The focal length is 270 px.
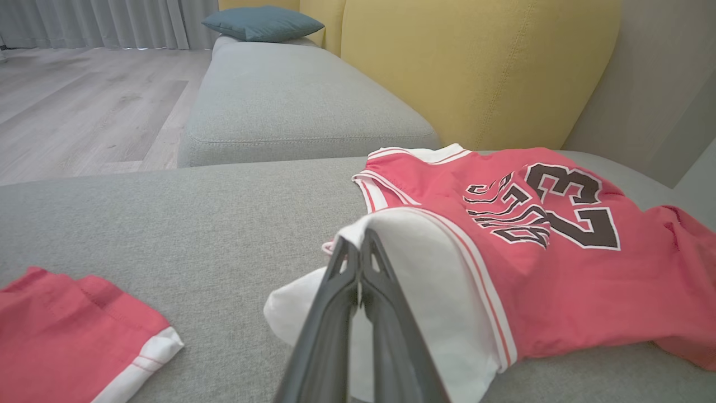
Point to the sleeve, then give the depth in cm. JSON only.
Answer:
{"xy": [424, 268], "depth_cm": 12.1}

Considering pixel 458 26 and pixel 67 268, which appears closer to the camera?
pixel 67 268

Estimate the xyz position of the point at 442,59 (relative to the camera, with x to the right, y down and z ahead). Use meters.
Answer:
(0.207, -0.380, 0.664)

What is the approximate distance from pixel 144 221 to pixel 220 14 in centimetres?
167.3

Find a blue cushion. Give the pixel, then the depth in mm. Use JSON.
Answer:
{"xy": [263, 22], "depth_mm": 1339}

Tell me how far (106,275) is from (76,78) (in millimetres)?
2564

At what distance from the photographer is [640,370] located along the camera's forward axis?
176 millimetres

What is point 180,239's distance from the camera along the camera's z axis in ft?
0.736

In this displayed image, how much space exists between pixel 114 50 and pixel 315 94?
10.673ft

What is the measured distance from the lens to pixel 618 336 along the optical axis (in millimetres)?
175

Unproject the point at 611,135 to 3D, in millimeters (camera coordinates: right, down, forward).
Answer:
(593, -182, 616)

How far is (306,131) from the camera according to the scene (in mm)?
535

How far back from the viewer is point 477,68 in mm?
567

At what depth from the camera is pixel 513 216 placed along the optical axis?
0.796 ft

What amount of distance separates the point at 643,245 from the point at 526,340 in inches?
5.86

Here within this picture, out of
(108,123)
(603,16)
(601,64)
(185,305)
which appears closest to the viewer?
(185,305)

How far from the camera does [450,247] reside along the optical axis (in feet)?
0.400

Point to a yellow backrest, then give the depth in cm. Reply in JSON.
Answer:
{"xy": [476, 67], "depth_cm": 57.1}

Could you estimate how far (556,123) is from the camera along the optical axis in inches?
24.73

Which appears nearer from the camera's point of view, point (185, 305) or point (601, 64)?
point (185, 305)
